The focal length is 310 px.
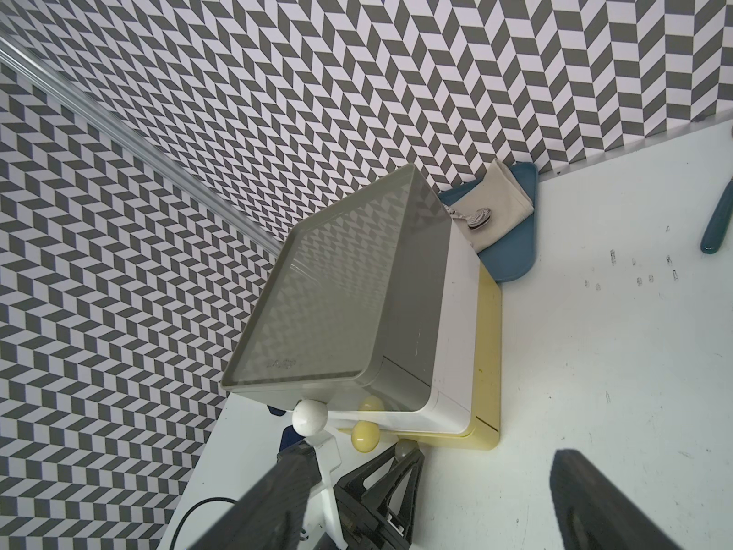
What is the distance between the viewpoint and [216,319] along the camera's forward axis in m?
0.804

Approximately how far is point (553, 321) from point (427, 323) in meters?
0.188

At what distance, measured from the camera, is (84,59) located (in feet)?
2.006

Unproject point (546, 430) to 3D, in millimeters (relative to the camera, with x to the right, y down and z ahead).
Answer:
(180, 145, 281)

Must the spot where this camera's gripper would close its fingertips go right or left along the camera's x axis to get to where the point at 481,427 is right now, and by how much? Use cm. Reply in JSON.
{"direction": "right", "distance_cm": 9.8}

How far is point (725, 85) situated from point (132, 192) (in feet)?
3.252

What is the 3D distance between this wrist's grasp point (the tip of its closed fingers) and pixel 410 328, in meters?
0.136

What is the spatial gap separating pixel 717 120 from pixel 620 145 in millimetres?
98

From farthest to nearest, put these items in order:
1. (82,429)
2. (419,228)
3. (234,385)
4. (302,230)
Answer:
(82,429) → (302,230) → (234,385) → (419,228)

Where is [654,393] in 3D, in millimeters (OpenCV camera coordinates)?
(257, 99, 238)

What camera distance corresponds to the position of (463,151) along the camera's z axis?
1.658 feet

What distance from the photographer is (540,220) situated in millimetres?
411

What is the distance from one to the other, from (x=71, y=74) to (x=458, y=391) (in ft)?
2.742

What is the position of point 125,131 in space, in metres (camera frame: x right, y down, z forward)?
(-0.479, -0.268, 0.709)

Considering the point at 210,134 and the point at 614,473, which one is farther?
the point at 210,134

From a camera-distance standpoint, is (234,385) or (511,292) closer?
(234,385)

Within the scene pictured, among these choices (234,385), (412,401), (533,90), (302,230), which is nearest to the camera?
(412,401)

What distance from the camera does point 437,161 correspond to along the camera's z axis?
1.758ft

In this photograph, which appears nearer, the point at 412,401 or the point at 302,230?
the point at 412,401

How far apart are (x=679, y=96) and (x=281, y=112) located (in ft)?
1.884

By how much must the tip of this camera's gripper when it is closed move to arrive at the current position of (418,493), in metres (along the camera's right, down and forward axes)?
(0.045, 0.176, 0.242)

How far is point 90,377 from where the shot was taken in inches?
25.23

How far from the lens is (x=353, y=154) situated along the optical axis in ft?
1.919

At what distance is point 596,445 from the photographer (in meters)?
0.248

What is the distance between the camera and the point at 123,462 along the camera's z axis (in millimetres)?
651

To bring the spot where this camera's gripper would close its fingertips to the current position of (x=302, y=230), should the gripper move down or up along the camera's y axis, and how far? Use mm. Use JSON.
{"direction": "up", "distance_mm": 100}

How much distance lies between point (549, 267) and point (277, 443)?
1.671 feet
